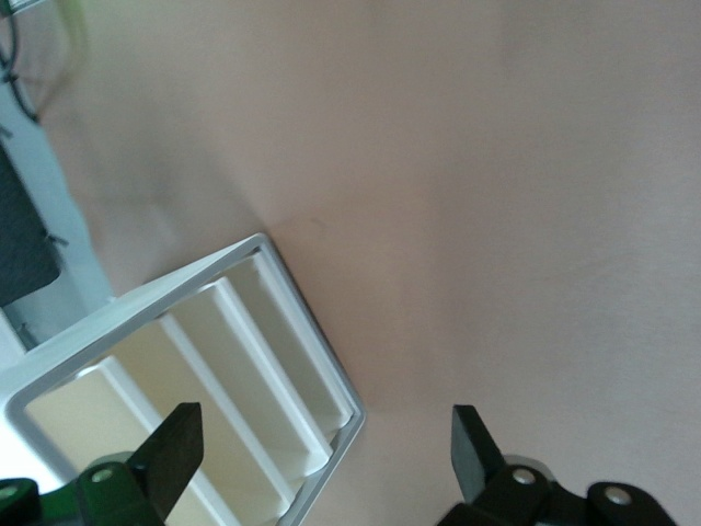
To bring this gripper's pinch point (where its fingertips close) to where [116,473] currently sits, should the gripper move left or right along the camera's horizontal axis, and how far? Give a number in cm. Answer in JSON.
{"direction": "left", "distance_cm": 4.8}

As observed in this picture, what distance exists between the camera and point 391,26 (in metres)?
0.326

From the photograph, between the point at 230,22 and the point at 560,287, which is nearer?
the point at 560,287

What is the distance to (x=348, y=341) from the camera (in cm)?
52.3

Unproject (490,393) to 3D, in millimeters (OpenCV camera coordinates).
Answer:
(144, 133, 446)

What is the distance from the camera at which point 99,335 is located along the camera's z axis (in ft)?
1.160

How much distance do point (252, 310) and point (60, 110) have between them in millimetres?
419

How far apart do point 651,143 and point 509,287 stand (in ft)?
0.502

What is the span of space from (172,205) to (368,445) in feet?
1.414

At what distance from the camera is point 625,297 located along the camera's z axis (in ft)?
1.087

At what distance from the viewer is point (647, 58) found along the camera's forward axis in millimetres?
260

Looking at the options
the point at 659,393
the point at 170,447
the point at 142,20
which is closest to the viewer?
the point at 170,447

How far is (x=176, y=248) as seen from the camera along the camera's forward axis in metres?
0.614

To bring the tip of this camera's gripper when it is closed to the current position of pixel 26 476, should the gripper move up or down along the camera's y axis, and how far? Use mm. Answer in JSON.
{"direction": "down", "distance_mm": 96}

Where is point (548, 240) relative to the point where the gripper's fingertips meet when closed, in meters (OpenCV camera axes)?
(0.167, -0.084, 0.177)

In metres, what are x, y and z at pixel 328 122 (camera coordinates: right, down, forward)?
(-0.024, -0.135, 0.394)

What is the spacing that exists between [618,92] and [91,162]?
661mm

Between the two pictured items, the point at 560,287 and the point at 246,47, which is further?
the point at 246,47

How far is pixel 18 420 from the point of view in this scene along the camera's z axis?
11.49 inches

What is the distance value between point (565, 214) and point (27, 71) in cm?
72.2

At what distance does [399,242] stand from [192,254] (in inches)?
13.03

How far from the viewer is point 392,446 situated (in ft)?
1.889

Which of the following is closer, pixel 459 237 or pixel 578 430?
pixel 459 237

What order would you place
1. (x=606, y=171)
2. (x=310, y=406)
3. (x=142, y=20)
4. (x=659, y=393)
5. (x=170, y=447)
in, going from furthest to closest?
(x=310, y=406) > (x=142, y=20) > (x=659, y=393) > (x=606, y=171) > (x=170, y=447)

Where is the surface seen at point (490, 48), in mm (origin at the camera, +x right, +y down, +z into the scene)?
(97, -156, 300)

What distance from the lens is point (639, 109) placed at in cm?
27.3

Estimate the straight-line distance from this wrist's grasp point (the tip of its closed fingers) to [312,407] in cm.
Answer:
41.1
